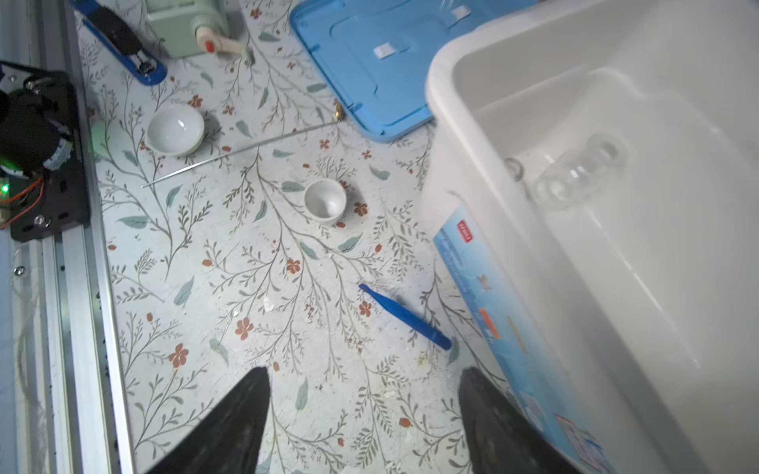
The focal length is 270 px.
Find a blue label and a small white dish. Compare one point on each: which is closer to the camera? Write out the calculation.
Blue label: pixel (531, 367), depth: about 19.0 cm
Small white dish: pixel (175, 127), depth: about 31.8 cm
Depths: 19.0 < 31.8
Closer to the camera: blue label
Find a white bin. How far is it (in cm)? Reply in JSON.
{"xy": [631, 272], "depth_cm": 29.1}
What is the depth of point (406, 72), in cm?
36.3
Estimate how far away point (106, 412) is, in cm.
24.3
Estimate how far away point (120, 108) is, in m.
0.34
